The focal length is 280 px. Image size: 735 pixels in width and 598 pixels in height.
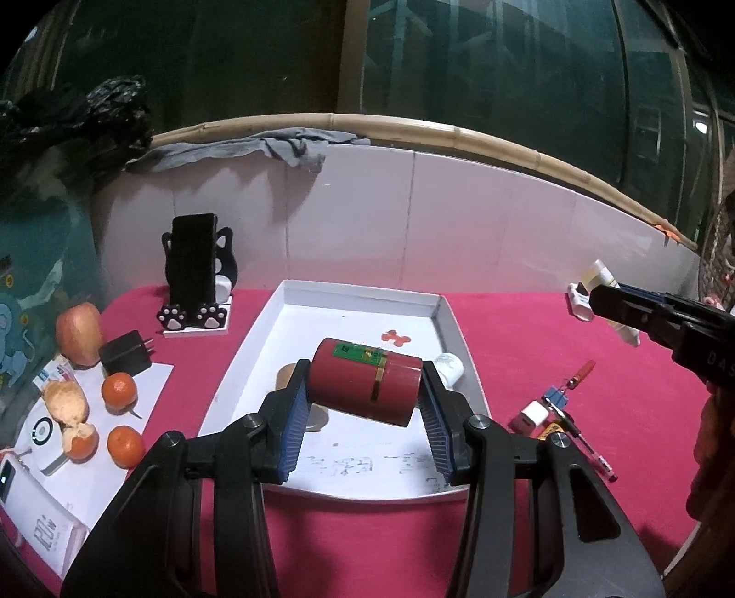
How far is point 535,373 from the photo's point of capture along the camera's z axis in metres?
0.341

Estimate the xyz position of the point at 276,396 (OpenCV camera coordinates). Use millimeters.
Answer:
(-30, 33, 92)

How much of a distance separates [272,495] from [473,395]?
0.219 metres

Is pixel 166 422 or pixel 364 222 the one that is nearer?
pixel 166 422

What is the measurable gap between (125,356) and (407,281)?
0.462 m

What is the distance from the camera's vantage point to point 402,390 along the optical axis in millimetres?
97

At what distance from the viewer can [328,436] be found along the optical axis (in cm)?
24.9

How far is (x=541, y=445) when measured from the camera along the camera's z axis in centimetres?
6.8

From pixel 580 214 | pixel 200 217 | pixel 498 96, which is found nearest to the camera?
pixel 200 217

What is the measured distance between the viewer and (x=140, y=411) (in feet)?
0.732

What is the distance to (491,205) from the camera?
1.513ft

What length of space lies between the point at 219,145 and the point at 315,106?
0.791 feet

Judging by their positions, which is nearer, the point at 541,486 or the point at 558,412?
the point at 541,486

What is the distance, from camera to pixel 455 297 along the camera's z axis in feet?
1.706

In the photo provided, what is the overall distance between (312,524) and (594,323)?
630 mm

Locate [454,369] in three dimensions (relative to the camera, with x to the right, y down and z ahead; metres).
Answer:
(0.100, 0.075, 0.296)

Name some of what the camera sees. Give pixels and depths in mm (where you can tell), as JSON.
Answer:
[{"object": "black cat stand", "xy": [195, 272], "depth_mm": 354}, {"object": "white tray", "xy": [359, 295], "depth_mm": 438}, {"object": "red cylindrical tin", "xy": [365, 382], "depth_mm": 99}, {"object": "black charger", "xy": [125, 353], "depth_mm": 246}, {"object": "apple", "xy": [78, 334]}]

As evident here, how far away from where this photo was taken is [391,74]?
0.488m
